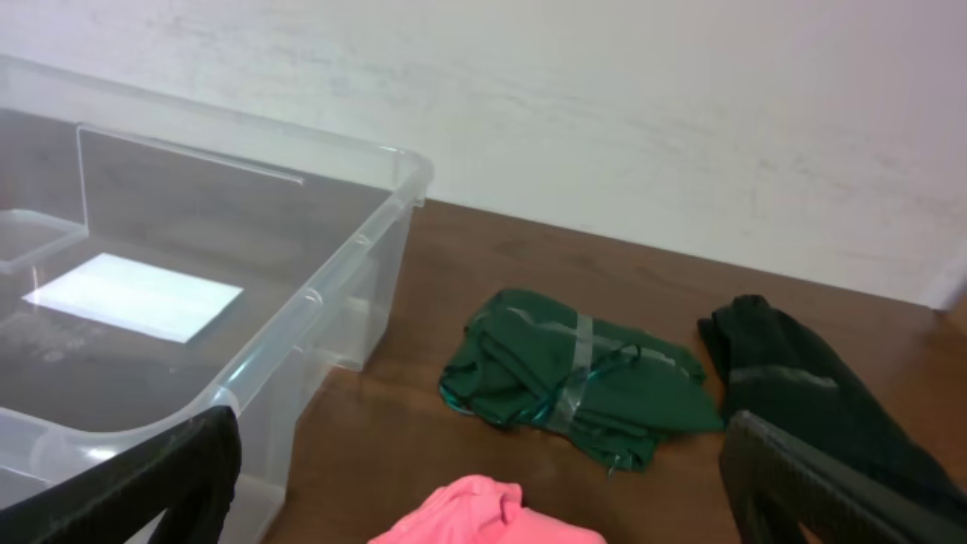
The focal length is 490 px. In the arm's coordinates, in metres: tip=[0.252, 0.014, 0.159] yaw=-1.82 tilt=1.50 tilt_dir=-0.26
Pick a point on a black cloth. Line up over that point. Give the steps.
Black cloth: pixel (783, 372)
Where the gripper would land: below the picture
Gap right in the picture ≈ 0.253 m
Gap up in the picture ≈ 0.226 m
Picture right, in the arm's axes = (cos(yaw), sin(yaw)) = (cos(-1.82), sin(-1.82)) = (-0.247, -0.969)
Picture up, in the arm's axes = (-sin(yaw), cos(yaw)) = (0.969, -0.247)
Move = gap right · picture right + gap up · picture up = 0.253 · (-0.247, -0.969) + 0.226 · (0.969, -0.247) = (0.157, -0.301) m
Goal = tip + move = (0.252, 0.014) + (0.157, -0.301) = (0.409, -0.287) m
Length of the move = √(0.157² + (-0.301)²) = 0.339 m
Lined up to begin with (within 0.02 m)? 0.339 ≥ 0.02, so no
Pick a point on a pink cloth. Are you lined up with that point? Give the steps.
Pink cloth: pixel (472, 513)
Where the gripper would land: below the picture
Gap right in the picture ≈ 0.014 m
Gap up in the picture ≈ 0.083 m
Picture right, in the arm's axes = (cos(yaw), sin(yaw)) = (cos(-1.82), sin(-1.82)) = (-0.247, -0.969)
Picture up, in the arm's axes = (-sin(yaw), cos(yaw)) = (0.969, -0.247)
Move = gap right · picture right + gap up · picture up = 0.014 · (-0.247, -0.969) + 0.083 · (0.969, -0.247) = (0.077, -0.034) m
Goal = tip + move = (0.252, 0.014) + (0.077, -0.034) = (0.329, -0.020) m
Length of the move = √(0.077² + (-0.034)²) = 0.084 m
Lined up (within 0.02 m)? 0.084 ≥ 0.02, so no
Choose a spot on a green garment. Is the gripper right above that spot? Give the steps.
Green garment: pixel (511, 370)
Where the gripper would land: below the picture
Gap right in the picture ≈ 0.037 m
Gap up in the picture ≈ 0.180 m
Picture right, in the arm's axes = (cos(yaw), sin(yaw)) = (cos(-1.82), sin(-1.82)) = (-0.247, -0.969)
Picture up, in the arm's axes = (-sin(yaw), cos(yaw)) = (0.969, -0.247)
Move = gap right · picture right + gap up · picture up = 0.037 · (-0.247, -0.969) + 0.180 · (0.969, -0.247) = (0.165, -0.080) m
Goal = tip + move = (0.252, 0.014) + (0.165, -0.080) = (0.417, -0.066) m
Length of the move = √(0.165² + (-0.080)²) = 0.183 m
Lined up (within 0.02 m)? 0.183 ≥ 0.02, so no
